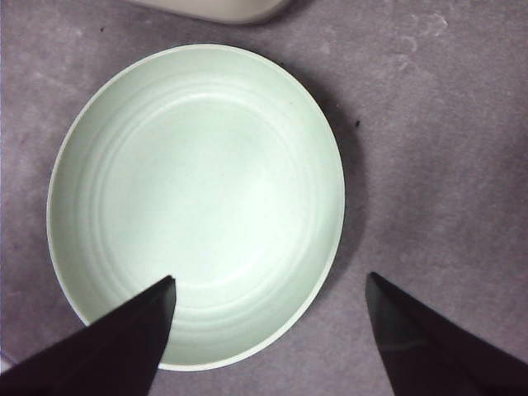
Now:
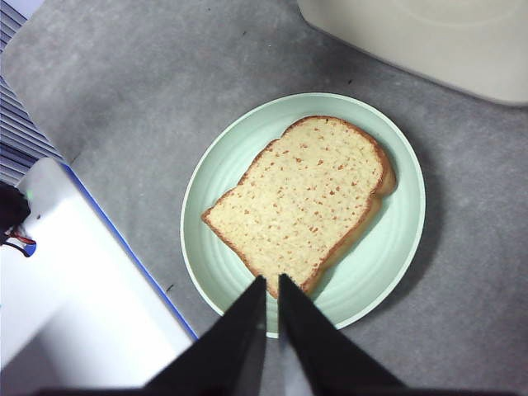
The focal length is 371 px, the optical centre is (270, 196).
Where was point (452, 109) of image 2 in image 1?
[204, 39]
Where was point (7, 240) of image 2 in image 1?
out of view
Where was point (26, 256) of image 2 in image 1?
out of view
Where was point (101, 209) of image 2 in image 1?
out of view
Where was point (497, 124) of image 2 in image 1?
[247, 47]
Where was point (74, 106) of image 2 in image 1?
out of view
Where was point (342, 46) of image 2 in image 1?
out of view
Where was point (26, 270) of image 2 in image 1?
out of view
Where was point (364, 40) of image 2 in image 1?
out of view
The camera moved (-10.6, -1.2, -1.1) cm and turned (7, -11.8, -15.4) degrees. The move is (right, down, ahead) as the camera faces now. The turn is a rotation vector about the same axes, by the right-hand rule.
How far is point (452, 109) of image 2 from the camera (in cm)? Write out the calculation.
Match in image 1: (204, 39)
Lens distortion: small
With the camera's turn undone = (204, 39) rotated by (-7, 11.8, 15.4) degrees = (317, 89)
Parallax in x = 317 − 452 = -135 px
Pixels from centre = 317 − 270 = 47 px
Depth = (focal length × move right − pixels from centre × move ahead) / parallax = (371 × (-10.6) − 47 × (-1.1)) / (-135) = (-3932.6 − (-51.7)) / (-135) = -3880.9 / (-135) = 28.7 cm
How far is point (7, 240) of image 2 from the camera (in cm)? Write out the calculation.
Match in image 1: out of view, so can't triangulate
Depth ≈ 44.1 cm
